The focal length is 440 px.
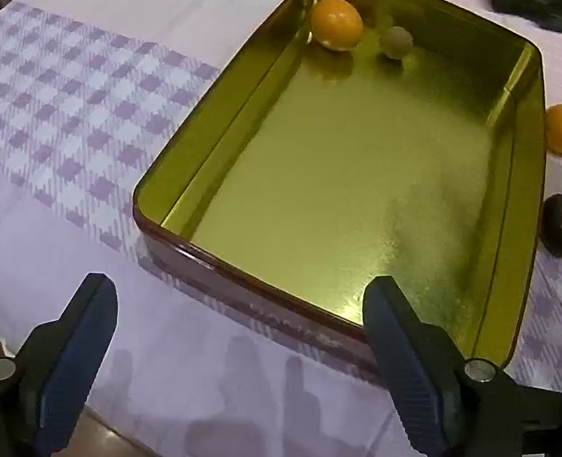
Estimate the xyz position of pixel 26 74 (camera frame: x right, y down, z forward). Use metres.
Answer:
(-0.185, -0.108, 0.267)

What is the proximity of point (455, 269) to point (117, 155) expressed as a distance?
20.3 centimetres

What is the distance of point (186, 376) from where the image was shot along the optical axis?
195mm

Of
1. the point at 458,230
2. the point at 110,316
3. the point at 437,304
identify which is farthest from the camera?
the point at 458,230

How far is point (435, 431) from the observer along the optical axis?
0.234ft

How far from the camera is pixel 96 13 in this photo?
0.990ft

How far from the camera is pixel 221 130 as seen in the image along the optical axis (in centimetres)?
24.2

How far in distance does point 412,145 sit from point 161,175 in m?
0.16

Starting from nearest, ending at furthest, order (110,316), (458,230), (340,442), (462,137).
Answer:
(110,316)
(340,442)
(458,230)
(462,137)

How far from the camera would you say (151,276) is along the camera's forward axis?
0.21 metres

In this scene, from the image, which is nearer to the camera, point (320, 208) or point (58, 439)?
point (58, 439)

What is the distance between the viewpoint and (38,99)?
0.26 meters

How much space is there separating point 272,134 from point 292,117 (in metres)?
0.02

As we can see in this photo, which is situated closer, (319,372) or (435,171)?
(319,372)

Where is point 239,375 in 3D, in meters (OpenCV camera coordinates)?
(-0.018, 0.069, 0.198)

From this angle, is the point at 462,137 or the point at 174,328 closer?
the point at 174,328

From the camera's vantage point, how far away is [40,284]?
0.20m

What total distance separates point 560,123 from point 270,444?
26.8 centimetres

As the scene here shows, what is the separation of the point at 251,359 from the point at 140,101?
0.563ft

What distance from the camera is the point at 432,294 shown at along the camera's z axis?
0.22 meters

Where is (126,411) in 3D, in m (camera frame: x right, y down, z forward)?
(-0.070, 0.089, 0.187)

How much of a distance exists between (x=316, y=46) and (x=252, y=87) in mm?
74

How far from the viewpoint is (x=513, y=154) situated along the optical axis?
0.857ft
